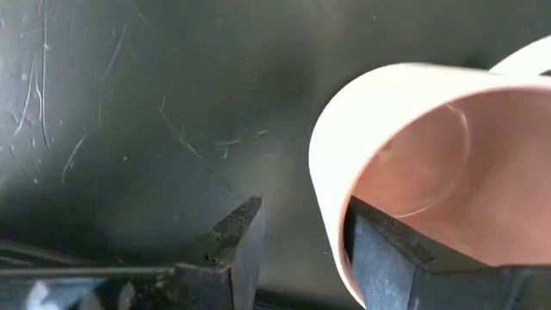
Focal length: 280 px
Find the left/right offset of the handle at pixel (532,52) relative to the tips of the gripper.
124 mm to the right
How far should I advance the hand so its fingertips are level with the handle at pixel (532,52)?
About 60 mm
